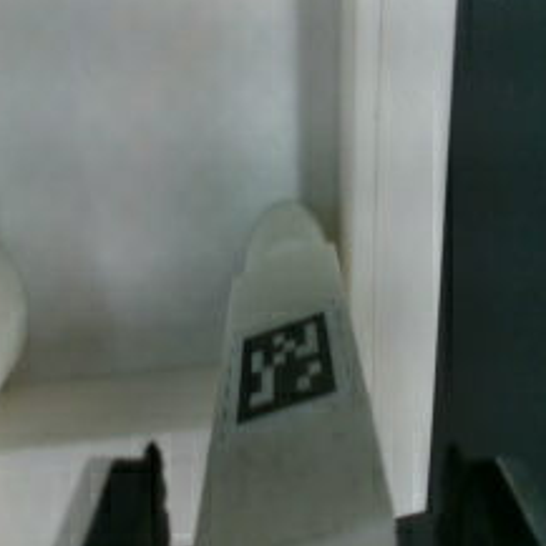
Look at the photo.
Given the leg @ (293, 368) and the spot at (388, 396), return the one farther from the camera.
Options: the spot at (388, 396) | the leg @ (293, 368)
the spot at (388, 396)
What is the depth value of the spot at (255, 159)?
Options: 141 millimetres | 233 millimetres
141 millimetres
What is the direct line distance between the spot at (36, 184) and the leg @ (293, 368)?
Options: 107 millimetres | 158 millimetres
107 millimetres
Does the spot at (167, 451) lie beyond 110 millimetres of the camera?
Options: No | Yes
Yes
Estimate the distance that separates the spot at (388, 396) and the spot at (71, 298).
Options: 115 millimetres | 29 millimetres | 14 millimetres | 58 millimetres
115 millimetres
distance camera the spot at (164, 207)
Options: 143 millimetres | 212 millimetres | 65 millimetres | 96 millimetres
143 millimetres
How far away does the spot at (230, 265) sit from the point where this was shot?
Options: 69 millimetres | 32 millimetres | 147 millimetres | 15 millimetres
147 millimetres
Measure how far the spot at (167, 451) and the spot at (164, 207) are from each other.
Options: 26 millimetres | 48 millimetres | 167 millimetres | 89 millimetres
48 millimetres
